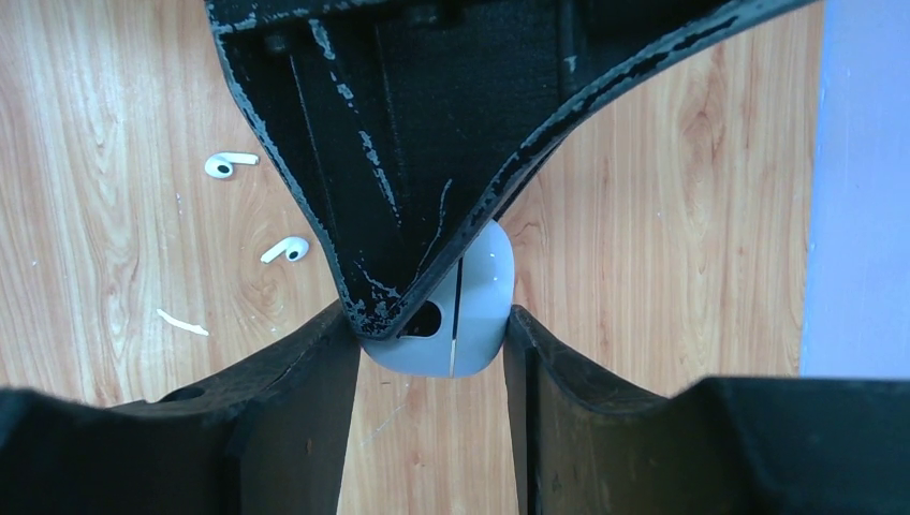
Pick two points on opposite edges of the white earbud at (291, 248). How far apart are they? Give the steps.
Real size ≈ 2.7 cm
Endpoints: (268, 250), (308, 247)
Apparent size = √((308 - 268)² + (250 - 247)²) = 40 px
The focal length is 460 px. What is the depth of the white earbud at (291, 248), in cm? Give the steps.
Distance = focal length · real size / apparent size = 460 · 2.7 / 40 = 31.1 cm
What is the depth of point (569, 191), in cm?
38.4
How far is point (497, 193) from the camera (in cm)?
8.5
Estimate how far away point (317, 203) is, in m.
0.103
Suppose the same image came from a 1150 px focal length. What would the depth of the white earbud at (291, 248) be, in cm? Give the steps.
Distance = focal length · real size / apparent size = 1150 · 2.7 / 40 = 77.6 cm
